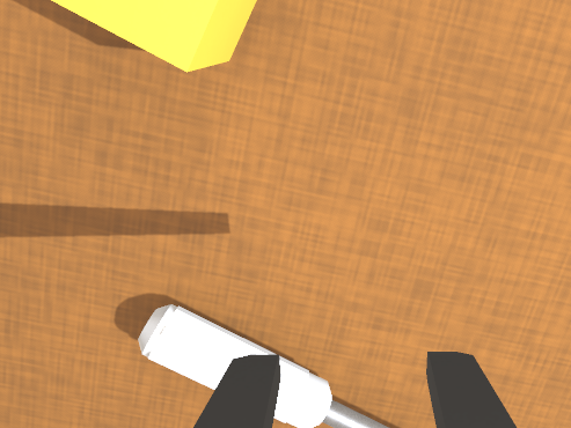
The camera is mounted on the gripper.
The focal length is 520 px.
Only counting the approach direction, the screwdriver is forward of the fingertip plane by 46 millimetres.
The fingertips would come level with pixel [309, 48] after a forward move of 63 millimetres.
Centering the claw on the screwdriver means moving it 16 millimetres left and 45 millimetres down.
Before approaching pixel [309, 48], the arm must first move 10 millimetres left and 49 millimetres up.
